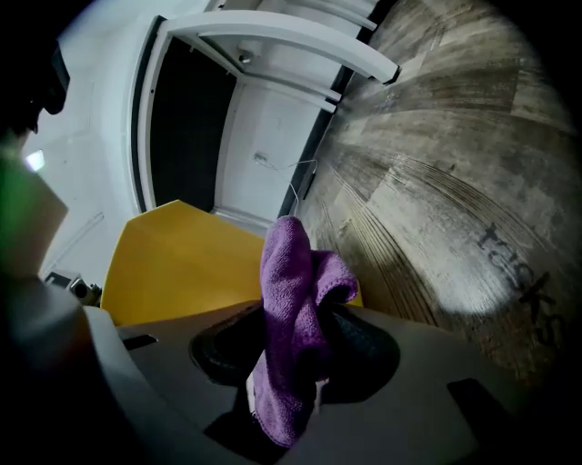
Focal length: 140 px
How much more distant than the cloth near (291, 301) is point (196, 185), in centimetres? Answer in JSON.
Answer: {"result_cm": 71.2}
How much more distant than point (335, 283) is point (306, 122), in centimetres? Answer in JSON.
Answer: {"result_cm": 74.5}
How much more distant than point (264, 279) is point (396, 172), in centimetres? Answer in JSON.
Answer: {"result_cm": 8.1}
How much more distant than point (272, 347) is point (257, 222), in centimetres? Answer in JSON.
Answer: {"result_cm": 123.5}
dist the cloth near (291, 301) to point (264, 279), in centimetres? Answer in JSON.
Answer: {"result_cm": 2.6}
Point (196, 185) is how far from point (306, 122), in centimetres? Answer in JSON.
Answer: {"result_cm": 89.6}
